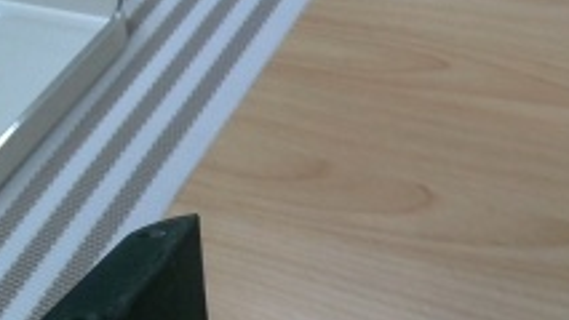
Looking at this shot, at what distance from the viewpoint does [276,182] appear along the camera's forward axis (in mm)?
216

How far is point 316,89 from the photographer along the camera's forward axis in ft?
0.79

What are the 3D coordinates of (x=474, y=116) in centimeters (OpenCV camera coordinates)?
(7.0, -1.6, 20.8)

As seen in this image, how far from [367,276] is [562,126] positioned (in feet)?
0.28

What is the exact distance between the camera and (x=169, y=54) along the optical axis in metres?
0.29

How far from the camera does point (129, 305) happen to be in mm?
72

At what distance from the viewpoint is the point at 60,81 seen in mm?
274

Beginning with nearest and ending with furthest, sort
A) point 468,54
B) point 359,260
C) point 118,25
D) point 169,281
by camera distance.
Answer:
point 169,281, point 359,260, point 468,54, point 118,25

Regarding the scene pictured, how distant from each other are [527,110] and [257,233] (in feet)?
0.35

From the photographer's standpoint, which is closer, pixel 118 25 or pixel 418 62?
pixel 418 62

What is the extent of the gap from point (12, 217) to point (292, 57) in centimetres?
13.3

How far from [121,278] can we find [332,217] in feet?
0.42

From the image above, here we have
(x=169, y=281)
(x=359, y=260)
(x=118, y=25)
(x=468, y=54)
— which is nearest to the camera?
(x=169, y=281)

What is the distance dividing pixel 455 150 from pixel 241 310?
92 mm

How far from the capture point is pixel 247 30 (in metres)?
0.28

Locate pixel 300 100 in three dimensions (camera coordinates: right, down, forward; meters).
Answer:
(0.007, -0.024, 0.240)

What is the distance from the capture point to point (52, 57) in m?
0.32

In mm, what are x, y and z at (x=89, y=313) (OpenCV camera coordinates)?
(-23, 18, 70)

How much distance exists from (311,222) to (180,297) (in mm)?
114

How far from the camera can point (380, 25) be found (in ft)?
0.84

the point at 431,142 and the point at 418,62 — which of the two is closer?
the point at 431,142

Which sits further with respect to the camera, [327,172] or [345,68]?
[345,68]

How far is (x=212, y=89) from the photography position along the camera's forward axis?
10.29 inches
